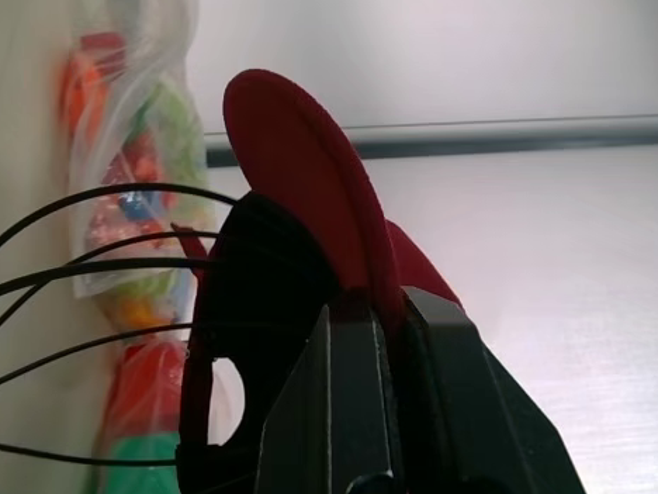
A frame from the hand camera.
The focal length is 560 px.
what depth is the surface at (125, 165) at
Answer: 0.444 m
Distance of the surface at (456, 359) from camera < 0.1 m?
Answer: yes
farther from camera: the surface at (494, 128) than the surface at (130, 311)?
Answer: yes
From where the camera stands, is the surface at (90, 44) or the surface at (322, 268) closer?
Answer: the surface at (322, 268)
How far is the surface at (130, 311) from the surface at (494, 128)?
Answer: 0.659 m
Work out how far the surface at (267, 247) is from the camera's viewpoint.
Answer: 0.140 m
Could you tell me how far apart the surface at (125, 165) and the surface at (456, 359) really are?
Answer: 0.422 m
